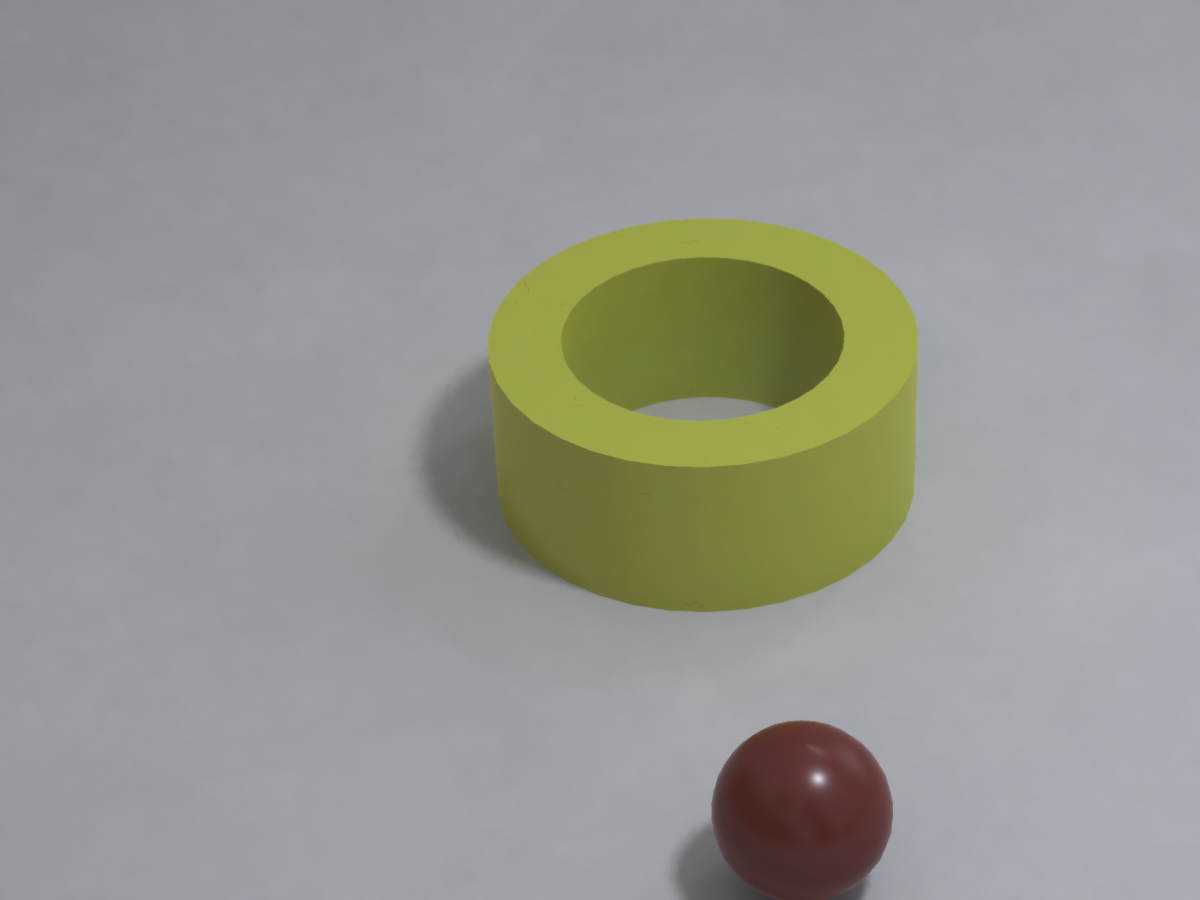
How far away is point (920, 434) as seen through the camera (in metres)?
0.952

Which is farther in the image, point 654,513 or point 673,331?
point 673,331

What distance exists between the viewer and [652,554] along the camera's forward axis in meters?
0.884

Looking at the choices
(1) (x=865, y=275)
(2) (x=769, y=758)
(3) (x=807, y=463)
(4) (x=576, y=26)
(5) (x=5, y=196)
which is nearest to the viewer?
(2) (x=769, y=758)

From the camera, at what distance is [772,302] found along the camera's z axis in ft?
3.093

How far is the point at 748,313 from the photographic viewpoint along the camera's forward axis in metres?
0.949

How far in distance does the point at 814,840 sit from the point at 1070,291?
279 mm

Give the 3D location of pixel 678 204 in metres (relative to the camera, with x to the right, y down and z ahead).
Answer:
(0.024, -0.076, 1.050)

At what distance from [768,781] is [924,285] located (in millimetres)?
266

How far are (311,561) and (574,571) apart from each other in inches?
2.86

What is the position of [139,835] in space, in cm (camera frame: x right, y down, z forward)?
(-11.3, 9.5, 83.3)

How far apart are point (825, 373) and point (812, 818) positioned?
0.192 m

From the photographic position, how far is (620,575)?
0.892 m

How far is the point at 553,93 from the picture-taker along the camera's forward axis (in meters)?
1.106

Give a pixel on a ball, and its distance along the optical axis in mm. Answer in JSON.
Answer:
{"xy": [802, 811], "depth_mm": 779}

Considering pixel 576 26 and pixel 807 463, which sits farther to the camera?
pixel 576 26

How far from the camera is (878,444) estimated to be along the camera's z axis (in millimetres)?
887

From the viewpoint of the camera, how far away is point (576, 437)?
87.6 cm
